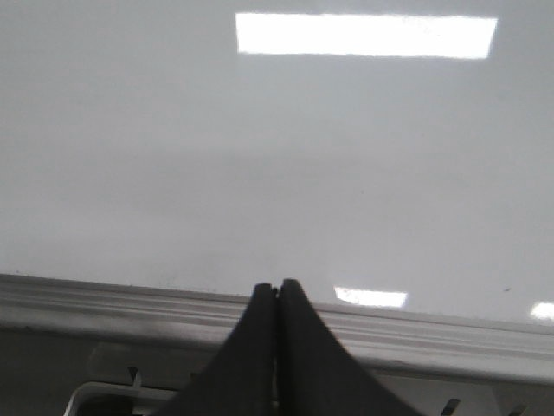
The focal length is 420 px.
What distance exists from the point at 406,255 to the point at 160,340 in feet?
0.333

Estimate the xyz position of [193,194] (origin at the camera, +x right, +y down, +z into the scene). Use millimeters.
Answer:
(-36, -2, 175)

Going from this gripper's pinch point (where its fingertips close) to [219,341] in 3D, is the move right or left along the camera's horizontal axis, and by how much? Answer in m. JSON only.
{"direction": "left", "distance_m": 0.024}

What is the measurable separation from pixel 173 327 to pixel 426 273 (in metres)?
0.101

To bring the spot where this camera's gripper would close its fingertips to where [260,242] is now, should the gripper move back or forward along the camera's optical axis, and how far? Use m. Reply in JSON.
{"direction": "forward", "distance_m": 0.055}

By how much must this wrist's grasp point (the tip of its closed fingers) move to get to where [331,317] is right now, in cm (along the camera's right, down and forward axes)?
(2.0, 1.5, 4.9)

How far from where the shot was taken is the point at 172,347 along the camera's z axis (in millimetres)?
165

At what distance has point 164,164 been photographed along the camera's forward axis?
0.577 ft

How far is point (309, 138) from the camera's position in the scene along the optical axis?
0.575 ft

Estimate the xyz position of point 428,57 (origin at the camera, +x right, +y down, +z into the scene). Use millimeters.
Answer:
(62, -59, 177)

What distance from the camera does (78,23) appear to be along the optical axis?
182mm

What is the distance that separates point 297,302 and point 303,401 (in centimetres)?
3.6

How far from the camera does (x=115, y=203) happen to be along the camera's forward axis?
175 millimetres

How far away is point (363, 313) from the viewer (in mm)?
168

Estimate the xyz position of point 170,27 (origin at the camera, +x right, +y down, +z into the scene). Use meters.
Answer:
(-0.047, -0.073, 0.181)

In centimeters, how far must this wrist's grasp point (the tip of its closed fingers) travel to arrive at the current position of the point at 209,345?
5.9

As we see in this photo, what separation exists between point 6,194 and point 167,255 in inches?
2.81

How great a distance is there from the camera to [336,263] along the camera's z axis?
0.170 meters

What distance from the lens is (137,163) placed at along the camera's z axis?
176 millimetres

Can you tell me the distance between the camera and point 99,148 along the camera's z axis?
177 millimetres

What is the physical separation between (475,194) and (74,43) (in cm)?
17.8

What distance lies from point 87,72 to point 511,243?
0.187m
